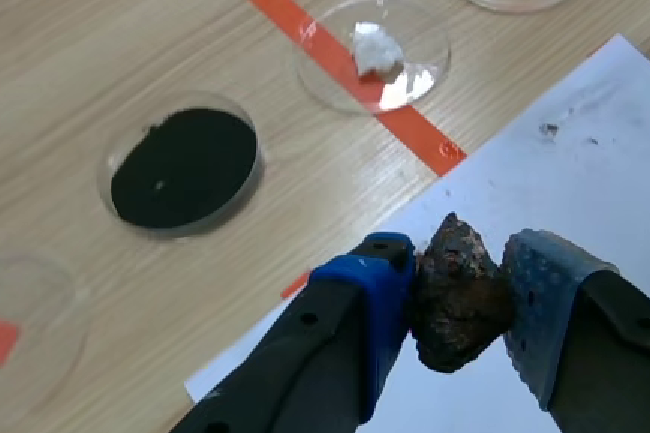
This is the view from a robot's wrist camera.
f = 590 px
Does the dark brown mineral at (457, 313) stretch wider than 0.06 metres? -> No.
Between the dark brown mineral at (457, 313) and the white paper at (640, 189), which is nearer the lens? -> The dark brown mineral.
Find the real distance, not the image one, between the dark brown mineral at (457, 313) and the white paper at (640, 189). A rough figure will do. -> ~0.20 metres.
